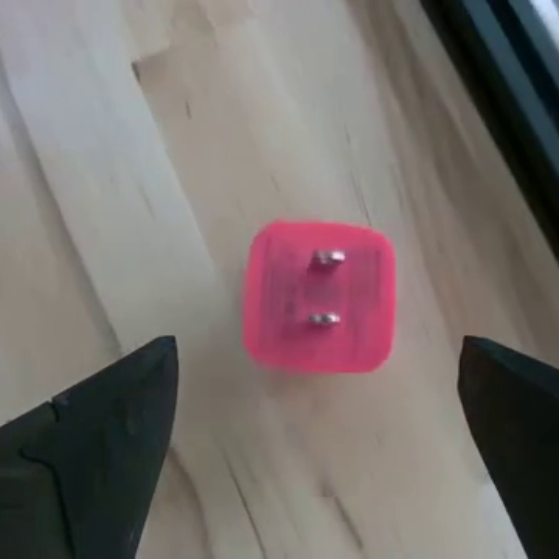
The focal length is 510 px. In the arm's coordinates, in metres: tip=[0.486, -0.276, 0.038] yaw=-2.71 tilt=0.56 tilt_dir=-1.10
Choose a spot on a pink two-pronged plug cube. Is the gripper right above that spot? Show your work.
Pink two-pronged plug cube: pixel (317, 298)
Spot straight below the gripper: (330, 361)
Gap right in the picture ~ -0.002 m
Gap up in the picture ~ 0.014 m
Picture right, in the arm's axes = (cos(yaw), sin(yaw)) = (cos(-2.71), sin(-2.71)) = (-0.908, -0.418)
Picture up, in the arm's axes = (-sin(yaw), cos(yaw)) = (0.418, -0.908)
Move = gap right * picture right + gap up * picture up = -0.002 * (-0.908, -0.418) + 0.014 * (0.418, -0.908) = (0.008, -0.012) m
Goal = tip + move = (0.486, -0.276) + (0.008, -0.012) = (0.494, -0.288) m
Length of the move = sqrt(0.008**2 + (-0.012)**2) = 0.014 m
Lined up (within 0.02 m)? 0.014 < 0.02, so yes
